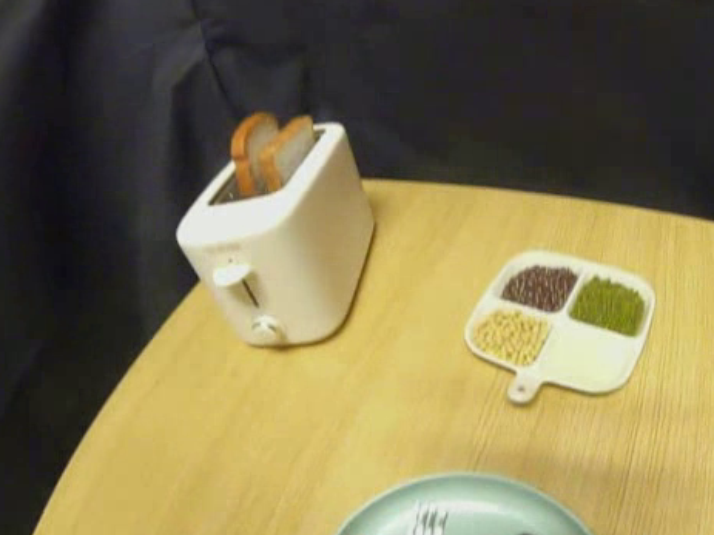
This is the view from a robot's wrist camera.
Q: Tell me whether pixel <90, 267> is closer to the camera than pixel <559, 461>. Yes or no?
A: No
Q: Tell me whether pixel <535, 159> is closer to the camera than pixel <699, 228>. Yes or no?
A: No
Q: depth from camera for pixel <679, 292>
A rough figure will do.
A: 19 inches
